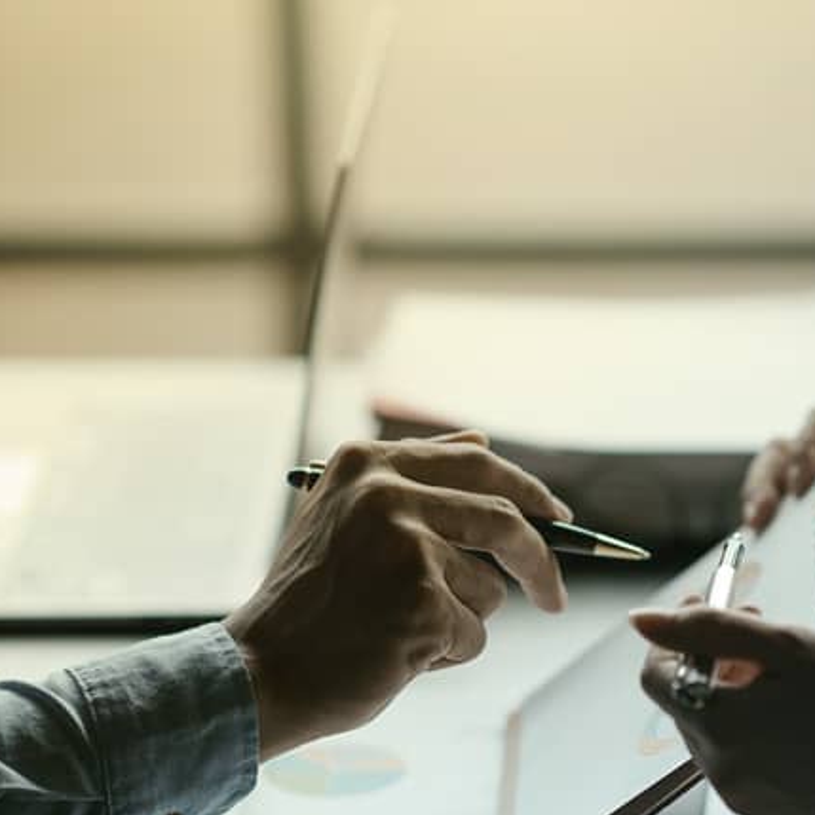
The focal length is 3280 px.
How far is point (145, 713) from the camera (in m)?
1.159
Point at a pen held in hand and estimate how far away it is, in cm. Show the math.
Location: (546, 527)
Opposite edges: (291, 470), (648, 557)
Apparent size = sqrt((648 - 291)**2 + (557 - 470)**2) = 367 px
Real size ~ 14.2 cm
Depth = focal length * real size / apparent size = 3280 * 14.2 / 367 = 126.9 cm
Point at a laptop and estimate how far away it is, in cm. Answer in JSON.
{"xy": [90, 468], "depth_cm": 161.2}
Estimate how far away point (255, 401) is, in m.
1.686
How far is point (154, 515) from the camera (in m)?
1.542
